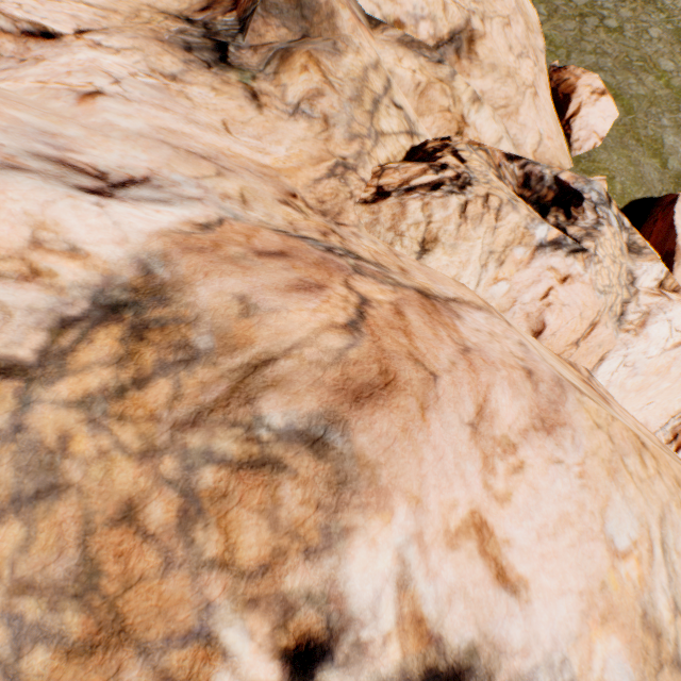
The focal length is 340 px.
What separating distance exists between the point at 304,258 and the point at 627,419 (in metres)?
4.57

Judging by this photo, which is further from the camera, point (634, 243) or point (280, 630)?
point (634, 243)

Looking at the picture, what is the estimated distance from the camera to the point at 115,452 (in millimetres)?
1968

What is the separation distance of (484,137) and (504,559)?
10187 mm

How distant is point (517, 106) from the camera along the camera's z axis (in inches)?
430

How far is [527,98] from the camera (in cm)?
1110

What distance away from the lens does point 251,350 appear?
2.28 m

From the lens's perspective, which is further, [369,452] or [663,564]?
[663,564]

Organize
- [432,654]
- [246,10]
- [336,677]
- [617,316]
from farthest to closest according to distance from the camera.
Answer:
[246,10], [617,316], [432,654], [336,677]

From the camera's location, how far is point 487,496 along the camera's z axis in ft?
7.70

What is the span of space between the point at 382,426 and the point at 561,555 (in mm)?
1722

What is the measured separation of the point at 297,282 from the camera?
9.34 feet

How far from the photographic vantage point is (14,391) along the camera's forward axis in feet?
7.17

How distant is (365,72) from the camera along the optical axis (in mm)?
7551

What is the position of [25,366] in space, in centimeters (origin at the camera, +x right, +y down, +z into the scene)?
(-209, 17, 226)

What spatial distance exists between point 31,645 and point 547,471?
11.0 feet

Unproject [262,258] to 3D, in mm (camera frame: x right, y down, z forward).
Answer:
(-700, -738, 3049)

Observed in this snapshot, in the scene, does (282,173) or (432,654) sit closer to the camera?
(432,654)

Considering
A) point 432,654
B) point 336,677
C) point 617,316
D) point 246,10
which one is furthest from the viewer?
point 246,10

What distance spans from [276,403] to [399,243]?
4.13 m

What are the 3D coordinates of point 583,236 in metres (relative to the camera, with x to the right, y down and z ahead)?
(4.28, -1.82, 5.99)

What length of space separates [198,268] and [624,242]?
8.06 meters

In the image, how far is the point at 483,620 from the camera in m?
1.96
